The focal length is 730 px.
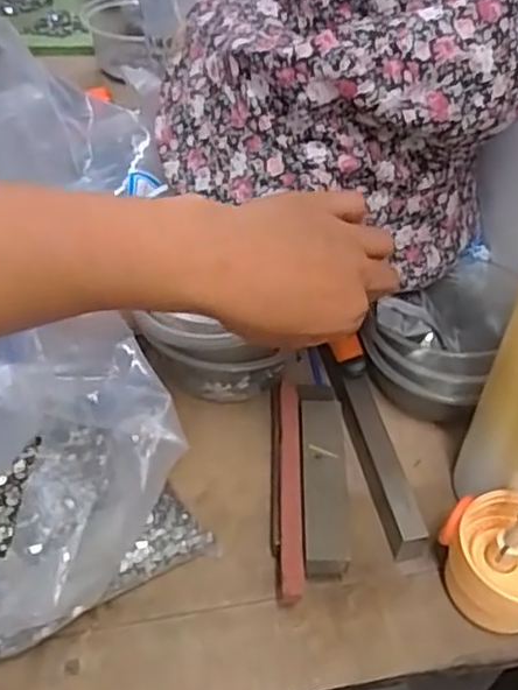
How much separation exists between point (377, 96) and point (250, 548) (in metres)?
0.26

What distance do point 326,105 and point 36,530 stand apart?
0.27m

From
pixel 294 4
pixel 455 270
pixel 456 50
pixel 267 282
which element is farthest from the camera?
pixel 455 270

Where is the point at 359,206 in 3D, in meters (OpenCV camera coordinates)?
(0.053, -0.072, 0.381)

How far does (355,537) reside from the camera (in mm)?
425

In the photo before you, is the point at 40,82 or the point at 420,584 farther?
the point at 40,82

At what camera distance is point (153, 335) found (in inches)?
16.68

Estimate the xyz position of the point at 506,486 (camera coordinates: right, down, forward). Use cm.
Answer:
(13.7, 7.8, 39.2)

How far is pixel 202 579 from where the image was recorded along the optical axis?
1.324 feet

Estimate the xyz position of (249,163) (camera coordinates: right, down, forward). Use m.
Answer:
(-0.005, -0.104, 0.420)

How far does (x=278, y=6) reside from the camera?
0.46 metres

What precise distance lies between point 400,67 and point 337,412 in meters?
0.21

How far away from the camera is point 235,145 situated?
0.43 meters

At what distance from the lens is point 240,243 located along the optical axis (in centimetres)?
32.4

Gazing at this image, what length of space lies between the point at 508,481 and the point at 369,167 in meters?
0.19

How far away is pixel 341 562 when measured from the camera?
38.5cm

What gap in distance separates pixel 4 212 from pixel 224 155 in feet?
0.59

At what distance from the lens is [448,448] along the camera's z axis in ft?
1.56

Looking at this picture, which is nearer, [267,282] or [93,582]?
[267,282]

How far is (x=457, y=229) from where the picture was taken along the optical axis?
48.9 cm

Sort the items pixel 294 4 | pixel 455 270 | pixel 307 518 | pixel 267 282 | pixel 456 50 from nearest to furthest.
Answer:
pixel 267 282 < pixel 456 50 < pixel 307 518 < pixel 294 4 < pixel 455 270

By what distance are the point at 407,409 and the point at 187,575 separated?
0.18 metres

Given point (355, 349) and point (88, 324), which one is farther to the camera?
point (355, 349)
